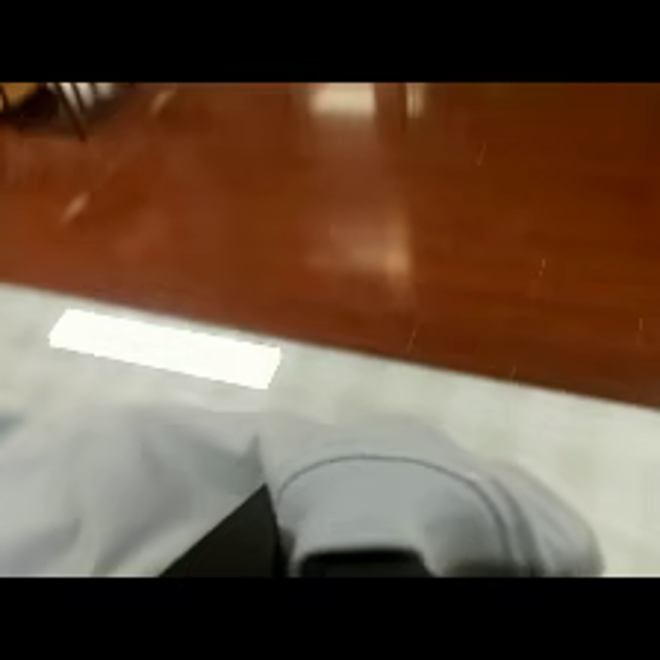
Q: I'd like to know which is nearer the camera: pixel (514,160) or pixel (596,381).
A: pixel (596,381)
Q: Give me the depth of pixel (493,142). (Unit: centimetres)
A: 207
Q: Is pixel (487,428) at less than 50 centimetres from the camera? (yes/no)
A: No.
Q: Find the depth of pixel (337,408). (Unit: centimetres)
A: 76
